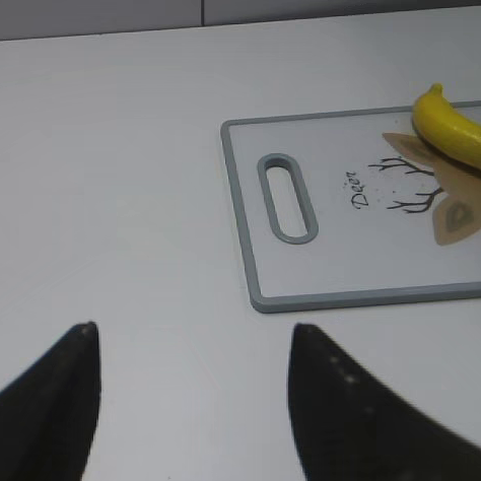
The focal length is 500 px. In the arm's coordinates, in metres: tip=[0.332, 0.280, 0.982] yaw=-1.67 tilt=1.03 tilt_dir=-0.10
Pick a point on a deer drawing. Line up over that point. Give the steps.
Deer drawing: at (476, 193)
Where the gripper would land: below the picture
Error right in the picture ≈ 0.253 m
Error up in the picture ≈ 0.250 m
Picture right, in the arm's axes = (cos(yaw), sin(yaw)) = (cos(-1.67), sin(-1.67)) = (-0.099, -0.995)
Picture up, in the arm's axes = (-sin(yaw), cos(yaw)) = (0.995, -0.099)
Move = error right × picture right + error up × picture up = 0.253 × (-0.099, -0.995) + 0.250 × (0.995, -0.099) = (0.224, -0.276) m
Goal = tip + move = (0.332, 0.280) + (0.224, -0.276) = (0.556, 0.004) m
Length of the move = √(0.224² + (-0.276)²) = 0.355 m
Lined up before moving (within 0.02 m)? 0.355 ≥ 0.02, so no
